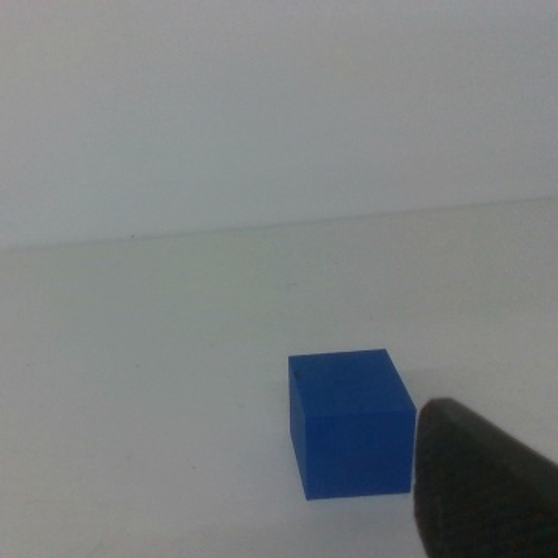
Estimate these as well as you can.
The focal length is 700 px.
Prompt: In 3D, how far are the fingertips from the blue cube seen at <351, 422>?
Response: Distance is 22.2 centimetres.

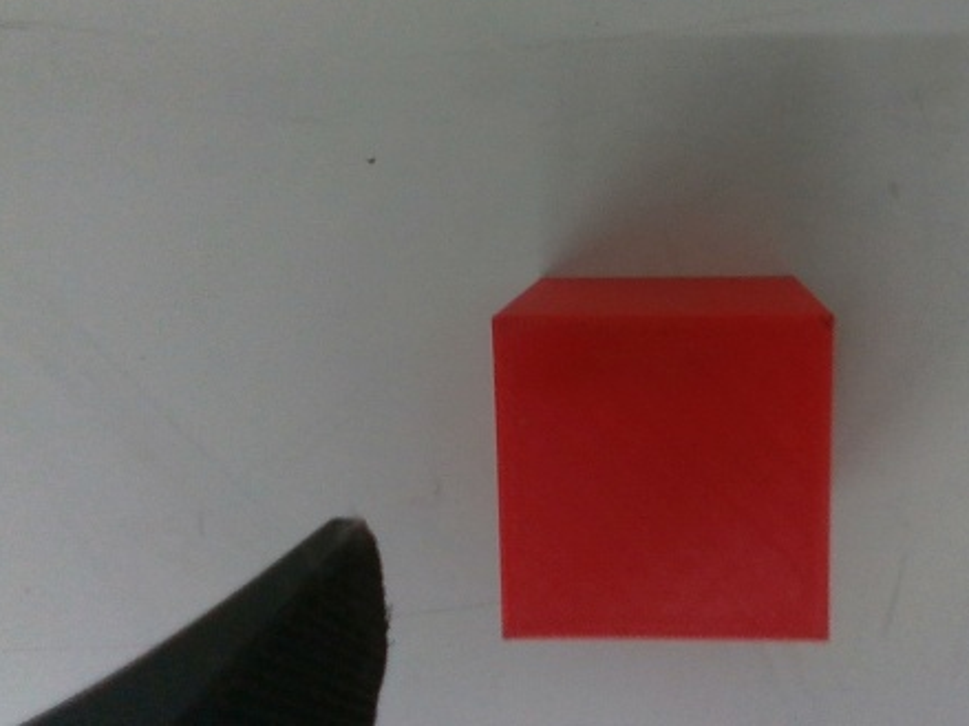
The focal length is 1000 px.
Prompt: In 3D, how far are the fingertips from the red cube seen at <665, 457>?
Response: Distance is 3.2 centimetres.

